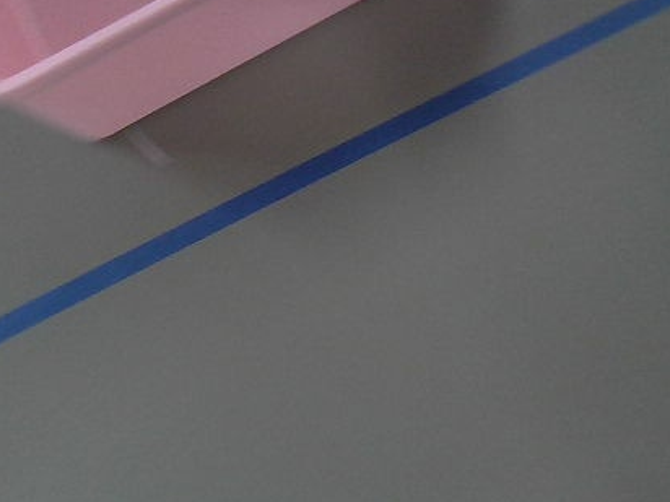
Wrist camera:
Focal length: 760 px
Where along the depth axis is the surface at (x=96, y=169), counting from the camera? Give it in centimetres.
approximately 33.5 centimetres
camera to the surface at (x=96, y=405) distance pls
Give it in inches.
approximately 12.9 inches
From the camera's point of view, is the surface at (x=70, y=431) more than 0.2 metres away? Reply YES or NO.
YES
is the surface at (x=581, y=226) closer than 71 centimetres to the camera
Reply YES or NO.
YES
